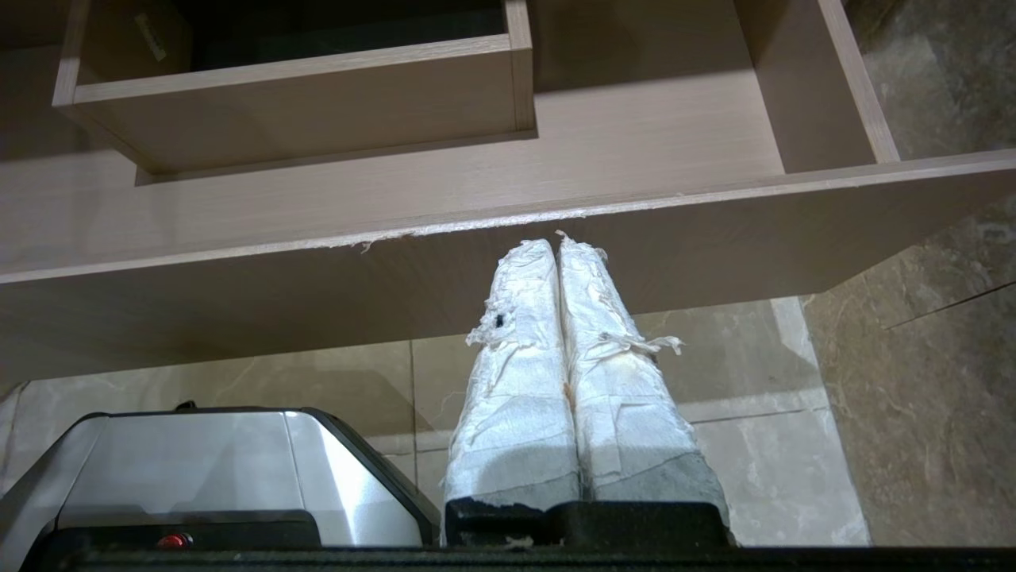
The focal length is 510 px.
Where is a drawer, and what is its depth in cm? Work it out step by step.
Location: (217, 82)
Edges: (56, 86), (531, 86)
Span in the image = 531 - 56 = 475 px
True span ≈ 41.8 cm
Distance from the camera = focal length × true span / span in the image = 510 × 41.8 / 475 = 44.9 cm
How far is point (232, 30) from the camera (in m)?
0.644
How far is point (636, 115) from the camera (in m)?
0.539
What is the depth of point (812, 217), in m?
0.317
